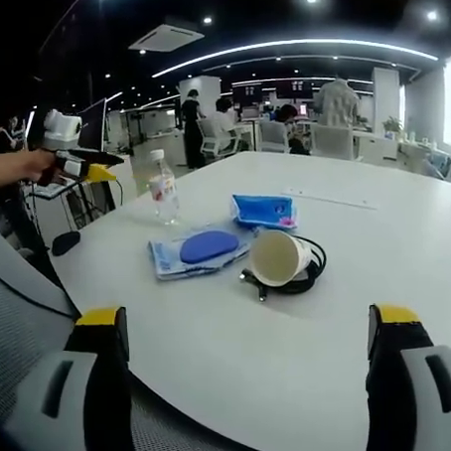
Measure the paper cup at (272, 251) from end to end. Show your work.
Real span ≈ 7.0 cm
Endpoints: (257, 236), (295, 274)
Span in the image = √((295 − 257)² + (274 − 236)²) = 54 px
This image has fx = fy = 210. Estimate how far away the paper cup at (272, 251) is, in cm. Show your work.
Depth = focal length × real span / span in the image = 210 × 7.0 / 54 = 27.2 cm
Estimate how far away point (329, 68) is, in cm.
430.1
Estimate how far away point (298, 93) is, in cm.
281.3
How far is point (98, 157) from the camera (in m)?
0.345
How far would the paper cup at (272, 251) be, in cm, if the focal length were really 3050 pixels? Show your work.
Depth = focal length × real span / span in the image = 3050 × 7.0 / 54 = 395.4 cm
